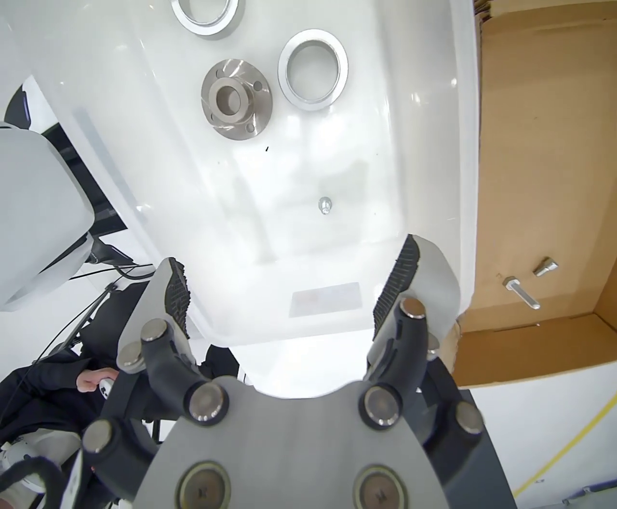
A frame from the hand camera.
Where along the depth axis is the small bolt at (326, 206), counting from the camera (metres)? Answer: 0.213 m.
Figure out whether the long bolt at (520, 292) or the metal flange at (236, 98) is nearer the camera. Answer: The metal flange.
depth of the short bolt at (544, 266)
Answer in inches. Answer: 8.5 in.
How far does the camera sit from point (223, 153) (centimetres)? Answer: 20.7 cm.
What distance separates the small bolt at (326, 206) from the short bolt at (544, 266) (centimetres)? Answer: 23.7 cm.
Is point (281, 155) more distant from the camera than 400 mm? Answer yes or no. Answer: No.
